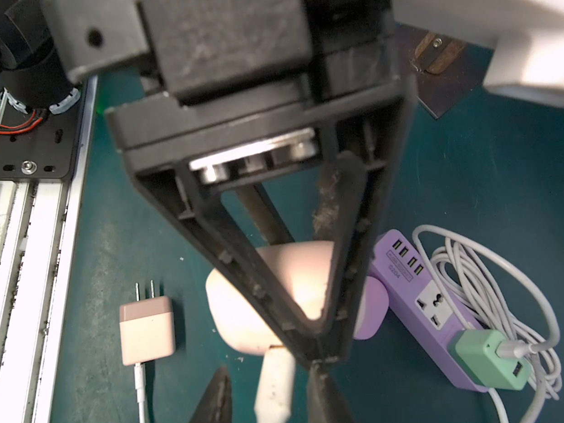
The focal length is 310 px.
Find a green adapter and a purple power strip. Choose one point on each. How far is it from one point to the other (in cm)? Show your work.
Green adapter: at (499, 372), depth ≈ 25.7 cm
Purple power strip: at (398, 269), depth ≈ 31.6 cm
Gap in the image plane ≈ 9.2 cm
Depth gap = 31.6 - 25.7 = 5.9 cm
Total distance = sqrt(gap in the image plane^2 + depth gap^2) = sqrt(9.2^2 + 5.9^2) = 10.9 cm
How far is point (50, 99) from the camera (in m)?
0.31
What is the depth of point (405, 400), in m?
0.30
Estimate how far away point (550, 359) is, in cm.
31.0
